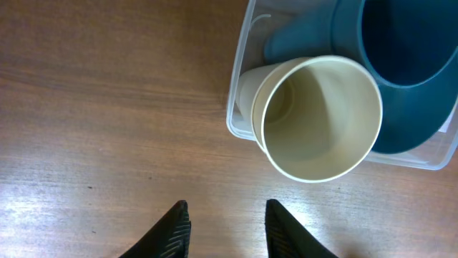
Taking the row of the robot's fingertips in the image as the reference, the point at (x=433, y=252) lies below it.
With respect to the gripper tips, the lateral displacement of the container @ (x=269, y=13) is 5.7 centimeters right.
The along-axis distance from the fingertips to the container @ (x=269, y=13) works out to 30.4 centimeters.
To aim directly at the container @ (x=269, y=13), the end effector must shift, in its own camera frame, up.
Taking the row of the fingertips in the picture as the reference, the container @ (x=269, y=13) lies above it.
